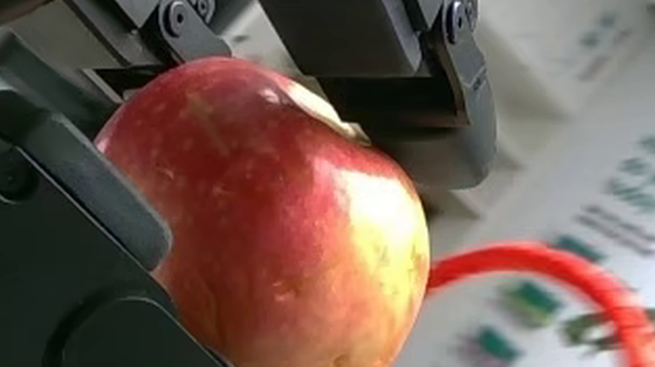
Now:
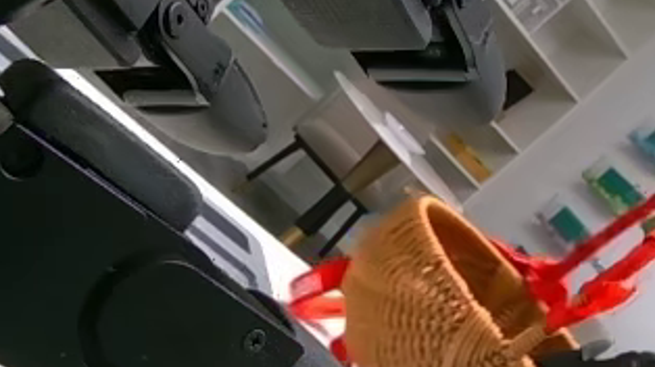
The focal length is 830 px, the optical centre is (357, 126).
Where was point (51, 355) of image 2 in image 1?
on the gripper
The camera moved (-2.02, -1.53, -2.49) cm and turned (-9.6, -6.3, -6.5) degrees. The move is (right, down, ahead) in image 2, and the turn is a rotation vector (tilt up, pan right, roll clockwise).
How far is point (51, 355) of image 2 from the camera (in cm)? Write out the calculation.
In image 1: it moves with the camera, so can't triangulate
Depth ≈ 9.3 cm
